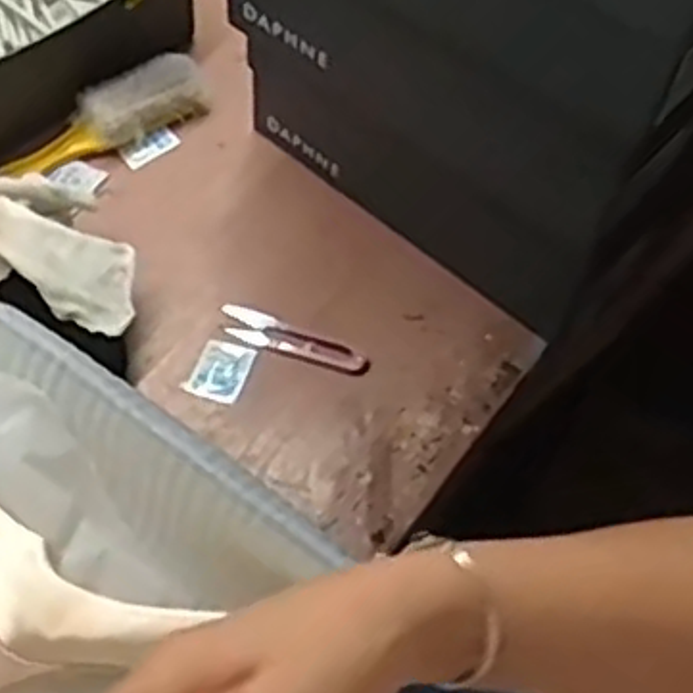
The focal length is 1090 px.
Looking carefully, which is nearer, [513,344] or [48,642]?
[48,642]

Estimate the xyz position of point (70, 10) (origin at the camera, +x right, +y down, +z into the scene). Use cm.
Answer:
(-22.1, -26.8, 86.8)

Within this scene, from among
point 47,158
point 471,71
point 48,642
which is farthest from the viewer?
point 47,158

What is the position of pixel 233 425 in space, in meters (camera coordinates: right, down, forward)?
(-0.074, 0.051, 0.708)

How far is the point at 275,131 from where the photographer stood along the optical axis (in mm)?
826

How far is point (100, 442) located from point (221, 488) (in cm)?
8.1

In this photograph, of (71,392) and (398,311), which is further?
(398,311)

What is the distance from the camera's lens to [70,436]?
0.602m

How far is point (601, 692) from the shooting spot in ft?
1.379

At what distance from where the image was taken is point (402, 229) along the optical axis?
78.5cm

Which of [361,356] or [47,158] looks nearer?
[361,356]

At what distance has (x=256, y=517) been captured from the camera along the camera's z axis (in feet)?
1.827

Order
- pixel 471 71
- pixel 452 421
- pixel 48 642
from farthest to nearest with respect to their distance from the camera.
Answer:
1. pixel 452 421
2. pixel 471 71
3. pixel 48 642

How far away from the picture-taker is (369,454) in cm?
69.8

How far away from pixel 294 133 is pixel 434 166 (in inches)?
6.47

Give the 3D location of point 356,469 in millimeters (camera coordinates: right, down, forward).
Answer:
(6, 78, 691)

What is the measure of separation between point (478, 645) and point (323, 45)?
0.408m

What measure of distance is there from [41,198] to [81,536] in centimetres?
23.7

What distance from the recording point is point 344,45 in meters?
0.654

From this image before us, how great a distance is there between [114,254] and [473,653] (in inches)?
16.28

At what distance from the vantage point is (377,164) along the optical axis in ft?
2.390

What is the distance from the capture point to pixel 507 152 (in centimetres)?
62.8

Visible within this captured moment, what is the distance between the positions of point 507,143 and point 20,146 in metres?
0.377
